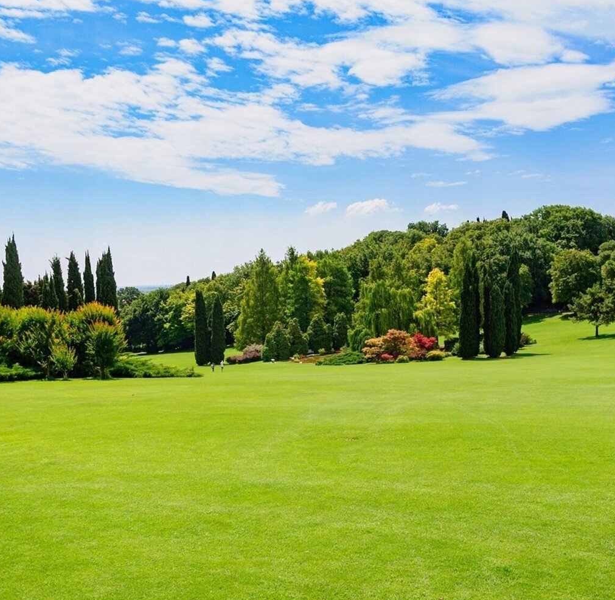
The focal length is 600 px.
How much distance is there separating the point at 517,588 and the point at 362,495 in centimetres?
299

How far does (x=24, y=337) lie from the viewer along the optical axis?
32.8 m

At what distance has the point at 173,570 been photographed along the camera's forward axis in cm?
659

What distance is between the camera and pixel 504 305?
4491 cm

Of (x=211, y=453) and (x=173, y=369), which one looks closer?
(x=211, y=453)

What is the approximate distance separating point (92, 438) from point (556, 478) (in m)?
9.33

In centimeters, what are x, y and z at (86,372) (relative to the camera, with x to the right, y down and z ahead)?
(-1274, 420, 3435)

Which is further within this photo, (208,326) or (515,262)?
(208,326)

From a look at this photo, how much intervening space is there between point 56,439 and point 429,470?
8112 mm

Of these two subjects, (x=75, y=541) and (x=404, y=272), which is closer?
(x=75, y=541)

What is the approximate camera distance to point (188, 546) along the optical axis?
715cm

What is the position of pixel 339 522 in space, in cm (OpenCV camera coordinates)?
(42, 290, 781)

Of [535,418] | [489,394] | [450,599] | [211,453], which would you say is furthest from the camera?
[489,394]

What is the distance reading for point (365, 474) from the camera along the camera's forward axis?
990 centimetres

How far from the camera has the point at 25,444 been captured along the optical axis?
12457 millimetres

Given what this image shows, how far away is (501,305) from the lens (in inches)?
1731

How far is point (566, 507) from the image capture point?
8.16m

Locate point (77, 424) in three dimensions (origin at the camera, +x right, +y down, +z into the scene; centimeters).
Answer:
(-571, 310, 1483)

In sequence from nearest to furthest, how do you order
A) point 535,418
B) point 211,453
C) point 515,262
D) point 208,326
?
1. point 211,453
2. point 535,418
3. point 515,262
4. point 208,326

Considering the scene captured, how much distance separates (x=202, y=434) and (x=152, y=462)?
104 inches

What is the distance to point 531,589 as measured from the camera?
612 centimetres

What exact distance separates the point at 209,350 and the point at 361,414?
1592 inches

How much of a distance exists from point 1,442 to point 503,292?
38.9m
